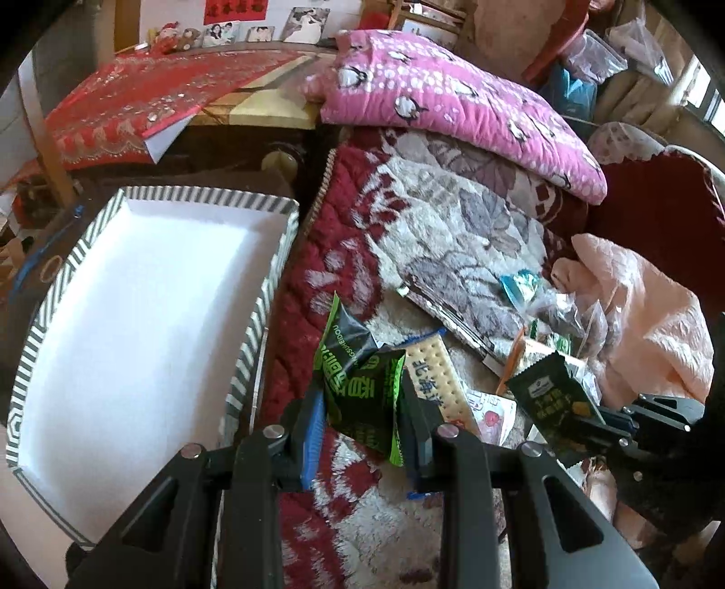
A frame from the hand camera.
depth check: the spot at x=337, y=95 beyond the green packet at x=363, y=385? yes
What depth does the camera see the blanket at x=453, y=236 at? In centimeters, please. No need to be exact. 33
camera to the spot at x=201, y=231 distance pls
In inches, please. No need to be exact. 9
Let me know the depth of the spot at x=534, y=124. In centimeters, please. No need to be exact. 36
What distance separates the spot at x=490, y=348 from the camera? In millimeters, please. 234
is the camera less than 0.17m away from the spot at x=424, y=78 no
